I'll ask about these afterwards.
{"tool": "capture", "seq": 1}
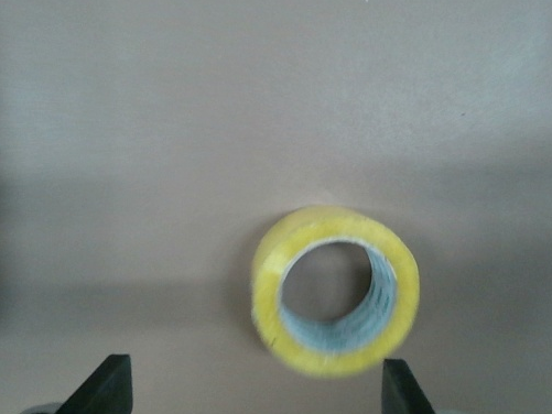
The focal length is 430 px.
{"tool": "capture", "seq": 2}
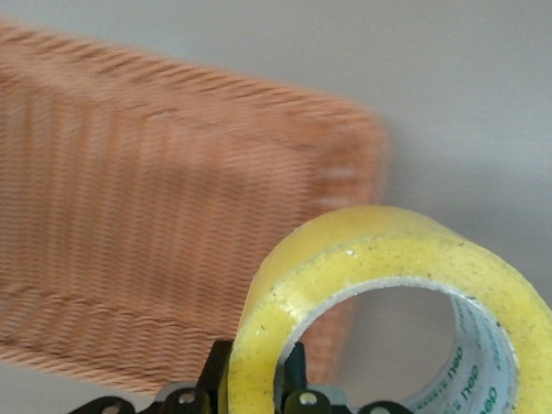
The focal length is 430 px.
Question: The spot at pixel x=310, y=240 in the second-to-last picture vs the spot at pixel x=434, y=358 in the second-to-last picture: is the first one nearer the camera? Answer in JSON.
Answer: {"estimate": true}

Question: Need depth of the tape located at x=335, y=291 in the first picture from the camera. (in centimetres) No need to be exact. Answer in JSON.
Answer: {"estimate_cm": 32}

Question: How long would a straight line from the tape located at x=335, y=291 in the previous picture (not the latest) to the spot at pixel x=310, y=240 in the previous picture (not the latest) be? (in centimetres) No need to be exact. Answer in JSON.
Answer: {"estimate_cm": 8}

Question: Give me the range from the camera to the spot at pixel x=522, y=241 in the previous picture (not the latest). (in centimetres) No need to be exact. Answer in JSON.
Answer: {"estimate_cm": 33}

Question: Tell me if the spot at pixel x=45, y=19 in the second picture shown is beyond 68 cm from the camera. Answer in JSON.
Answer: {"estimate": false}

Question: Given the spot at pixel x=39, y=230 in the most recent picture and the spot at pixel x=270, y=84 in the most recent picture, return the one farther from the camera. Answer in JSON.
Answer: {"estimate": "spot at pixel x=39, y=230 in the most recent picture"}

